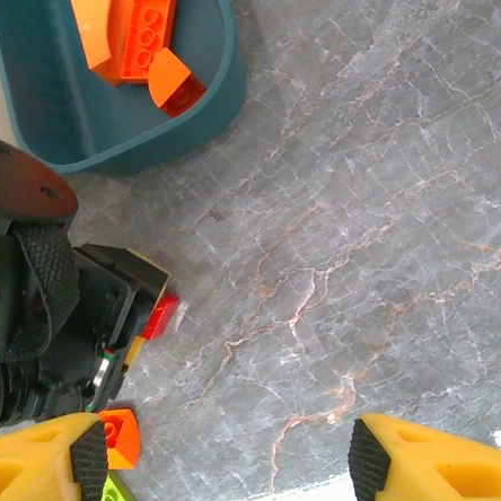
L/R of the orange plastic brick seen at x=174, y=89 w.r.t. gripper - Left
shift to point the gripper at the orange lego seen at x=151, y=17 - 5.4cm left, then 9.6cm up
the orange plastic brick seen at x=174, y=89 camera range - 29.1cm
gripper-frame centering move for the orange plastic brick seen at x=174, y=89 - 3.5cm left, then 5.1cm up
